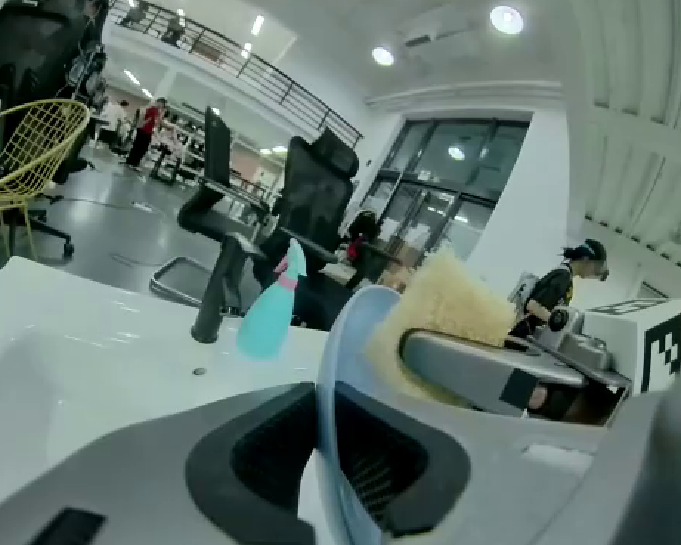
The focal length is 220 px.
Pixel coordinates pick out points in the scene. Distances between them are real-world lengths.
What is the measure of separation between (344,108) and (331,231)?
616.5cm

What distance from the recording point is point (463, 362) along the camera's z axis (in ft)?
0.352

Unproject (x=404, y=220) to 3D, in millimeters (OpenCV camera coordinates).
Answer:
(1415, -1141, 4820)

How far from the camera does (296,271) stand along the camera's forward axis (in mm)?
345

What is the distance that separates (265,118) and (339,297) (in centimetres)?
569.4

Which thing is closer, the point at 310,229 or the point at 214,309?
the point at 214,309

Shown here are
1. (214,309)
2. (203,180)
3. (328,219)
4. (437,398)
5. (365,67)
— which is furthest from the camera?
(365,67)

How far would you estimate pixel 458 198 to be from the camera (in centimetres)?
407.7

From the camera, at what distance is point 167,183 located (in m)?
3.263

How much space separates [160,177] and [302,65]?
444.6 centimetres

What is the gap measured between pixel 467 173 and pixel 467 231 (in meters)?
1.305

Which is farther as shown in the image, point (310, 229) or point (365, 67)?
point (365, 67)

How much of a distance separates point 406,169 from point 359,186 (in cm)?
130.1

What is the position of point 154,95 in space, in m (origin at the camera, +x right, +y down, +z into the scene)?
(-3.928, -3.860, 3.068)

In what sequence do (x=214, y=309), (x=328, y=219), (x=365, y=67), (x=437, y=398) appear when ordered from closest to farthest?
(x=437, y=398), (x=214, y=309), (x=328, y=219), (x=365, y=67)

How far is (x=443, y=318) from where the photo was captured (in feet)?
0.423

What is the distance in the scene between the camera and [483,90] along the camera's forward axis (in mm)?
3420

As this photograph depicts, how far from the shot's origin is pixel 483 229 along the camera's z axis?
3.655 metres

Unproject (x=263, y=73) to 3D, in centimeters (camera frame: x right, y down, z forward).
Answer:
(-178.4, -490.0, 415.1)

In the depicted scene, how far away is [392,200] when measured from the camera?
5269mm

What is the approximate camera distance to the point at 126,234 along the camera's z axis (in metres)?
1.317

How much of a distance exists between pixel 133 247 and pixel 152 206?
1.229 metres

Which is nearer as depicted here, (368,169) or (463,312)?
(463,312)
